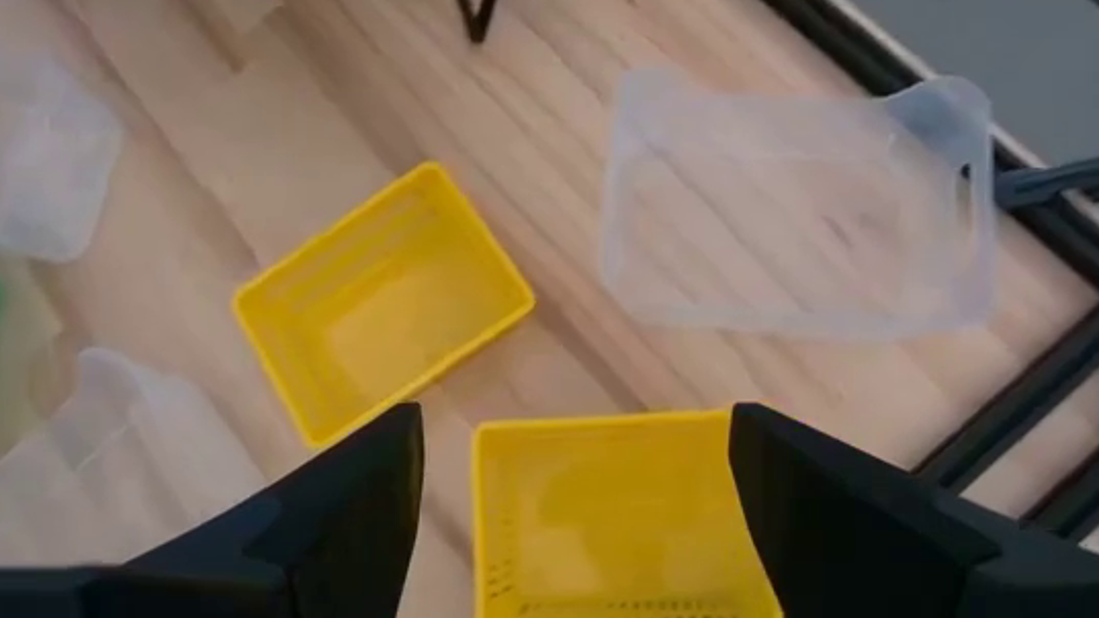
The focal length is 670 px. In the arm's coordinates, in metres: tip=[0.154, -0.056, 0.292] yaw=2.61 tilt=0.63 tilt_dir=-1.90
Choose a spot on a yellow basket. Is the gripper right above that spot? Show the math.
Yellow basket: pixel (621, 524)
Spot straight below the gripper: (612, 472)
Offset right in the picture: about 0.005 m
Offset up in the picture: about -0.030 m
Picture right, in the arm's axes = (cos(yaw), sin(yaw)) = (cos(2.61), sin(2.61)) = (-0.862, 0.507)
Picture up, in the arm's axes = (-sin(yaw), cos(yaw)) = (-0.507, -0.862)
Move = offset right * picture right + offset up * picture up = 0.005 * (-0.862, 0.507) + (-0.030) * (-0.507, -0.862) = (0.011, 0.028) m
Goal = tip + move = (0.154, -0.056) + (0.011, 0.028) = (0.165, -0.028) m
Distance to move = sqrt(0.011^2 + 0.028^2) = 0.030 m
Lined up (within 0.02 m)? 0.030 >= 0.02, so no
